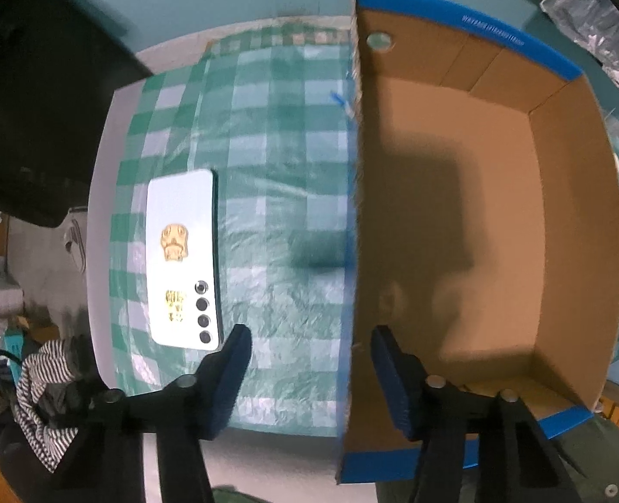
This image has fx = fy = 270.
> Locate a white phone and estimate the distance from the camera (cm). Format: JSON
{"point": [183, 258], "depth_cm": 21.8}
